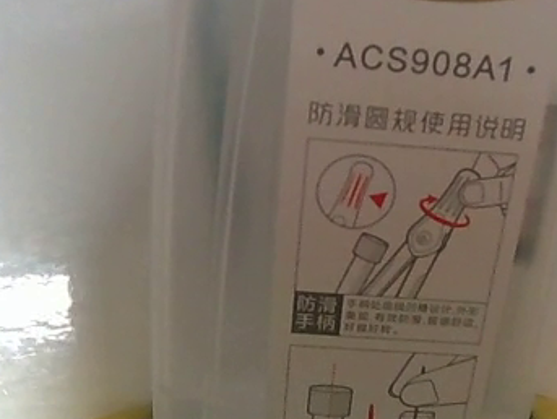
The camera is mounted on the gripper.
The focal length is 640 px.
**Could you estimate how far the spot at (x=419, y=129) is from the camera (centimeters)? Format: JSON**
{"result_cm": 6.4}

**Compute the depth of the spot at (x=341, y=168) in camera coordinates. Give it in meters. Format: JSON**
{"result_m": 0.065}

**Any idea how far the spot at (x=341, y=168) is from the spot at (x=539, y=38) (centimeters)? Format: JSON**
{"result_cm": 2.3}

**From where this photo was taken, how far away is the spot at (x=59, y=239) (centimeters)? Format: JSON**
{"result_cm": 8.7}

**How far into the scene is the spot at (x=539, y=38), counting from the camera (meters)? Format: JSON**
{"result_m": 0.061}

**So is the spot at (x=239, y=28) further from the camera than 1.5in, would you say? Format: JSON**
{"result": true}

